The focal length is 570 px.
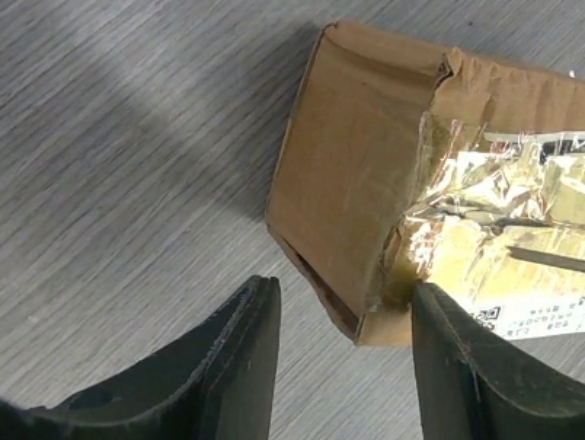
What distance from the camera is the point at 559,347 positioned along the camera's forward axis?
0.32 m

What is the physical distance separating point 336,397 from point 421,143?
0.530ft

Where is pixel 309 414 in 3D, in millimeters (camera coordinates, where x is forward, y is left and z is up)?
(255, -8, -87)

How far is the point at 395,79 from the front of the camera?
0.477ft

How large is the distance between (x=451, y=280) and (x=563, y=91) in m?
0.06

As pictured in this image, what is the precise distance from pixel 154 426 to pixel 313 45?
0.18 metres

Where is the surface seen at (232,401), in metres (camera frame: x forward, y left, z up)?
(0.091, 0.009, -0.028)

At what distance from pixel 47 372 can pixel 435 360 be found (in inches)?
6.10

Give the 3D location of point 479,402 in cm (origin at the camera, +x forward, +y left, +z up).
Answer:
(7.1, -2.4, -2.3)

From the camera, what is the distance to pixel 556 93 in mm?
139

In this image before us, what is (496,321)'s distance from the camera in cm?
15.7

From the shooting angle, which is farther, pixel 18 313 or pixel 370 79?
pixel 18 313

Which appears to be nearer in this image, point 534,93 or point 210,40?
point 534,93

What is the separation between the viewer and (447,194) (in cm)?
13.5

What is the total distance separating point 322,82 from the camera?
189mm

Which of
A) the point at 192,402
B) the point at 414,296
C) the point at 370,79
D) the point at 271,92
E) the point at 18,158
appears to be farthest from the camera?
the point at 271,92

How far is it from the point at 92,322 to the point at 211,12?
114 millimetres

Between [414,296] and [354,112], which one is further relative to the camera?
[354,112]

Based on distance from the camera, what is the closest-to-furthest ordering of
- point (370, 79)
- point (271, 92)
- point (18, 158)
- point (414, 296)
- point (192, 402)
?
point (192, 402) → point (414, 296) → point (370, 79) → point (18, 158) → point (271, 92)

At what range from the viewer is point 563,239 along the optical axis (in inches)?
6.05

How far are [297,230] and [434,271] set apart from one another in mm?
56

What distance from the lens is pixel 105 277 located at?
20.5 cm

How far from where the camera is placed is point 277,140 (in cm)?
21.7
